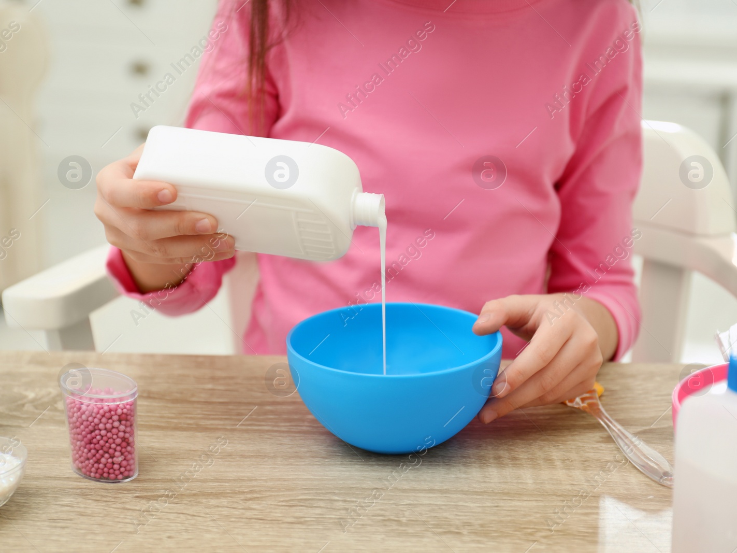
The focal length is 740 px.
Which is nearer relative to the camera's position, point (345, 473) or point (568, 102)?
point (345, 473)

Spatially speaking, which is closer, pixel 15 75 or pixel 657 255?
pixel 657 255

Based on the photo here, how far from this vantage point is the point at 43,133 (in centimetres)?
347

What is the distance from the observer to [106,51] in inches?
131

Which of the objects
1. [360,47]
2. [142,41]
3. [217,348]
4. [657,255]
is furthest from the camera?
[142,41]

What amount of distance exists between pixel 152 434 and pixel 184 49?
9.86 ft

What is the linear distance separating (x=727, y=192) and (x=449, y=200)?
1.36ft

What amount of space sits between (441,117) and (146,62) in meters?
2.84

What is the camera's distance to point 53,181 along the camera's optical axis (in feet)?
11.8

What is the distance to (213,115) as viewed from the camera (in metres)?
0.82

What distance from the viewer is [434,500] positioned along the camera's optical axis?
0.49 meters

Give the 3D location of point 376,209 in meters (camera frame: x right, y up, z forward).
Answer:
(0.01, 0.05, 0.55)

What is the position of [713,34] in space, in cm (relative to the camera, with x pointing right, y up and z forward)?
(151, 105, 318)

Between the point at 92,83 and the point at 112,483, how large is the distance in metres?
3.23

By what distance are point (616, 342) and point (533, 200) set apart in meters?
0.18

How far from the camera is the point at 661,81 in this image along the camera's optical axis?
312 cm

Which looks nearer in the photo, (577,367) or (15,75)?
(577,367)

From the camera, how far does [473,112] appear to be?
2.60 ft

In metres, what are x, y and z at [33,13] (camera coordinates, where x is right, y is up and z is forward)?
(-1.02, 0.80, 2.27)

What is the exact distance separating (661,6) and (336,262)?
10.1 feet

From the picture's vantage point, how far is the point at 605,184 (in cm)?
84

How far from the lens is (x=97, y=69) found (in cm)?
336

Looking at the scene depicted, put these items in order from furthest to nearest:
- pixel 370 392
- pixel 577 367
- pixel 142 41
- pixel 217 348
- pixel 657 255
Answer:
pixel 142 41 → pixel 217 348 → pixel 657 255 → pixel 577 367 → pixel 370 392
